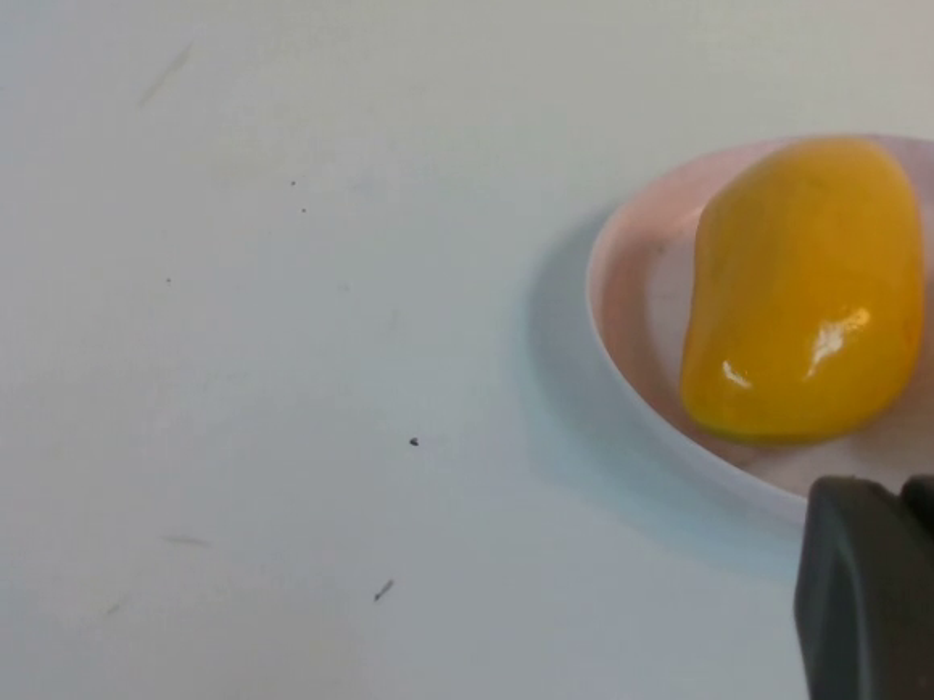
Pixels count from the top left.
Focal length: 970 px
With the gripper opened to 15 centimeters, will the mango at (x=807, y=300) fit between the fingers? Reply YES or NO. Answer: YES.
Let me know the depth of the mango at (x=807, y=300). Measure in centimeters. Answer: It's roughly 24.6 centimeters from the lens.
